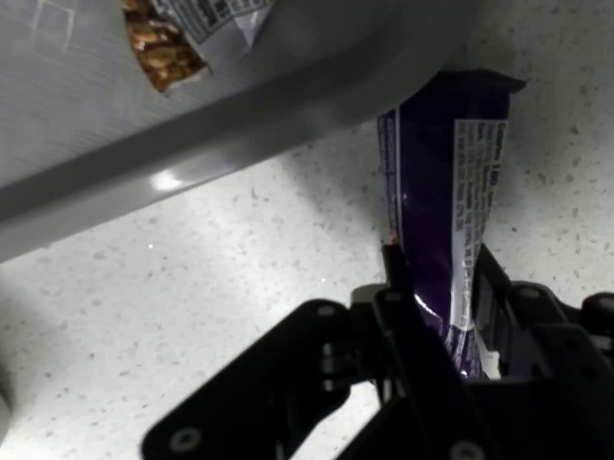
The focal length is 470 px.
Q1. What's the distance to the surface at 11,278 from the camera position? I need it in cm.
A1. It's 17.9 cm away.

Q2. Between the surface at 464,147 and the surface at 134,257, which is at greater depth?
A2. That would be the surface at 134,257.

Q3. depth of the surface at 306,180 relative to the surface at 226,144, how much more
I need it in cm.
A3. The surface at 306,180 sits 2.2 cm further back.

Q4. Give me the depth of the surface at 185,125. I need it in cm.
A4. It's about 15.0 cm away.

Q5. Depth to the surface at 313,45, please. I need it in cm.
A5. Roughly 14.3 cm.

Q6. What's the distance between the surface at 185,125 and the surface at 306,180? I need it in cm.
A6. approx 4.3 cm

